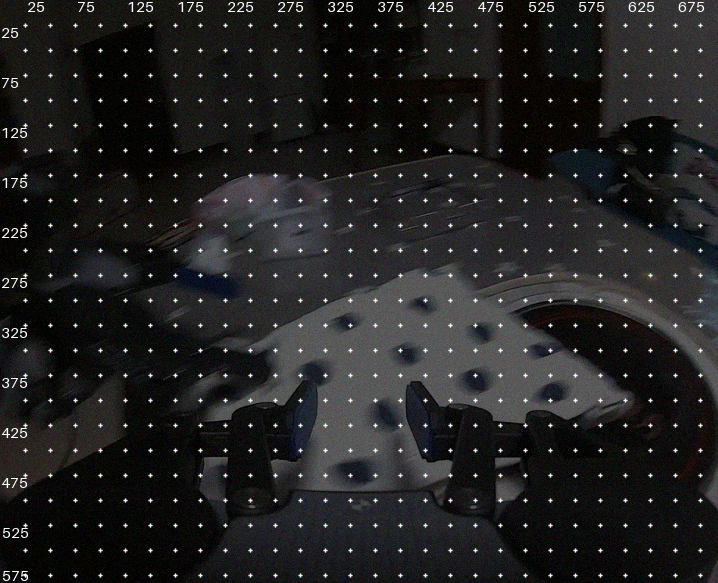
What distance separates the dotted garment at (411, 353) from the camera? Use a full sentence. The dotted garment at (411, 353) sits 241 millimeters from the camera.
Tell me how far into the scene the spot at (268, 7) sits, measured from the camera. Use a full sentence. From the lens, the spot at (268, 7) is about 3660 millimeters away.
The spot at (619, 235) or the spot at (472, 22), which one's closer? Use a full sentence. In this photo, of the spot at (472, 22) and the spot at (619, 235), the one closer to the camera is the spot at (619, 235).
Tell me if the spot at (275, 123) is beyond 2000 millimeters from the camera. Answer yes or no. Yes
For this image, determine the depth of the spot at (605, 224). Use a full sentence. The spot at (605, 224) lies at roughly 457 millimeters from the camera.
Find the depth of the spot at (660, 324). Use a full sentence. The spot at (660, 324) sits 282 millimeters from the camera.
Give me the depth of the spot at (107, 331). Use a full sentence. The spot at (107, 331) is at a depth of 142 millimeters.
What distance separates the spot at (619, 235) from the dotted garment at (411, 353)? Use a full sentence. The spot at (619, 235) and the dotted garment at (411, 353) sit about 400 millimeters from each other.
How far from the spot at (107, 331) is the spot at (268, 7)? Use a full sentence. A straight line from the spot at (268, 7) to the spot at (107, 331) would be 5176 millimeters long.
